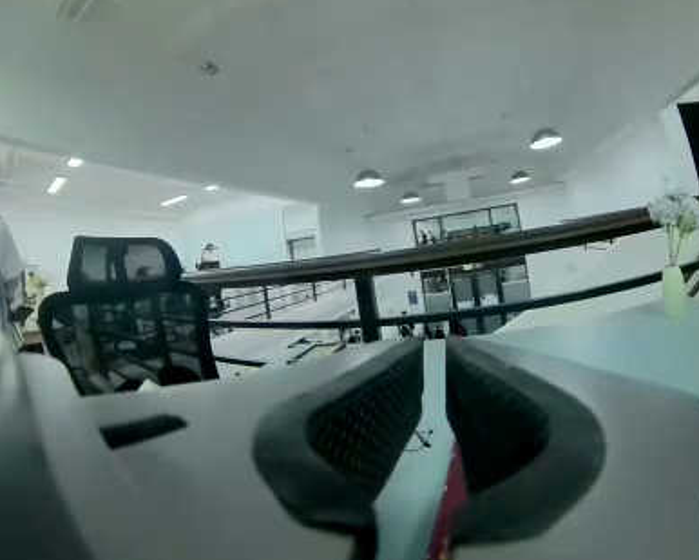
Tell me the distance from the viewpoint to pixel (200, 42). Report lengths in cm. 204 centimeters
Tell me the distance from the viewpoint to pixel (457, 42). Report lengths in cm. 229 centimeters
Tell me the distance from the viewpoint to pixel (290, 227). Report lengths in cm. 618 centimeters
Tell me the distance from the viewpoint to pixel (431, 53). Report lengths in cm. 252 centimeters
Tell me the distance from the viewpoint to pixel (417, 292). Report lengths in cm. 803 centimeters
Tell me the distance from the viewpoint to pixel (247, 46). Report lengths in cm. 224 centimeters
What's the range from the camera to pixel (589, 116)? Report lengths in cm. 268 centimeters
